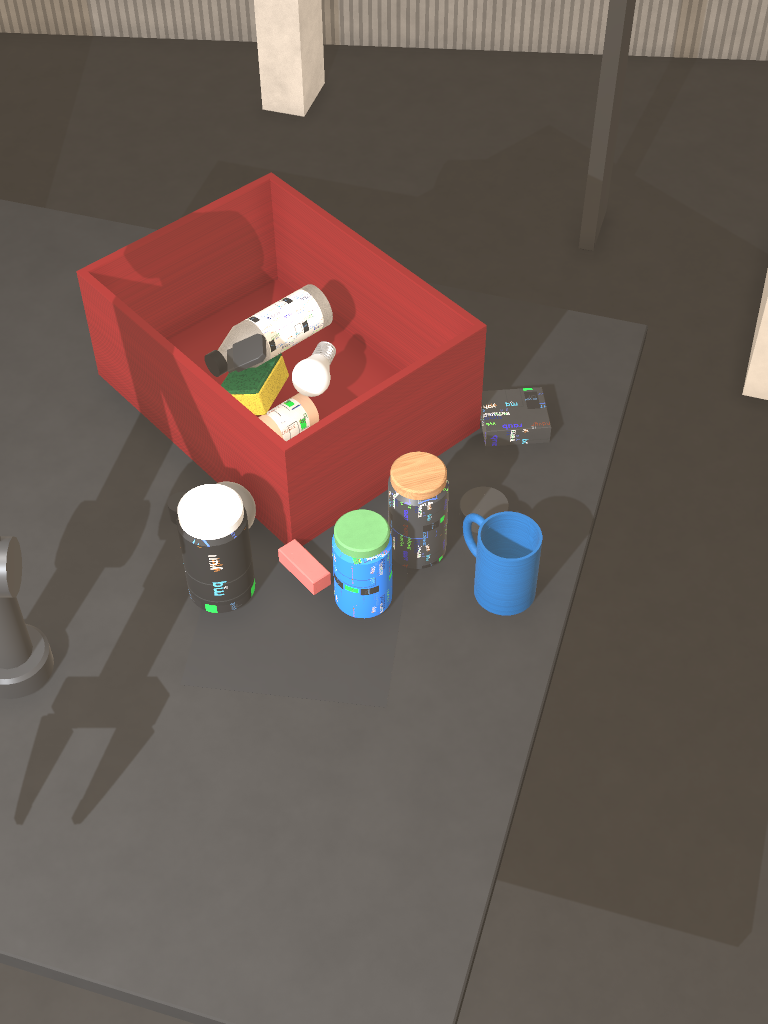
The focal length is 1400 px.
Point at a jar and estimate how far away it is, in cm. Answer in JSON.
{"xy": [362, 563], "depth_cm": 148.0}
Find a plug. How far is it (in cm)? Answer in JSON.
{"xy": [246, 353], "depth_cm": 165.5}
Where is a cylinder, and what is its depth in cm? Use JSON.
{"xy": [482, 504], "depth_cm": 164.1}
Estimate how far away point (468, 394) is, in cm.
168.5
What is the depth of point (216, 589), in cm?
152.5
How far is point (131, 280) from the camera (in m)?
1.748
